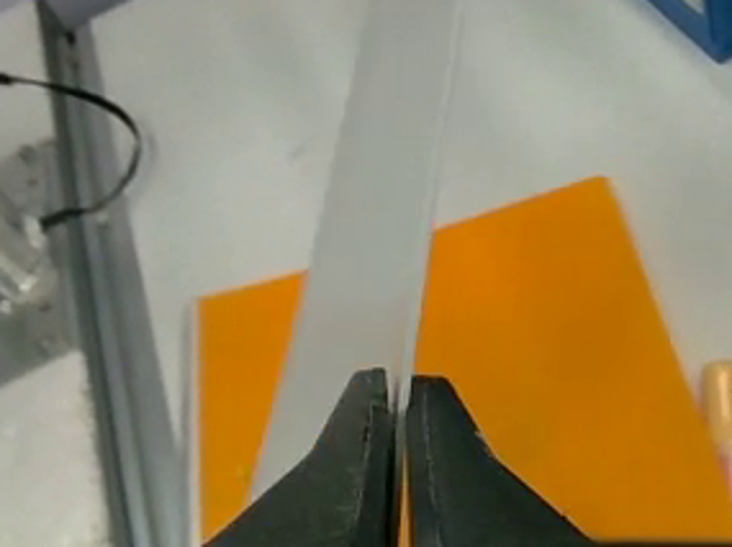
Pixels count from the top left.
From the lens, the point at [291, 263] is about 0.575 metres away.
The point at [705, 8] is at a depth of 0.533 metres.
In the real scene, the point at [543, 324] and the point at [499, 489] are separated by 0.395 metres, point to point.
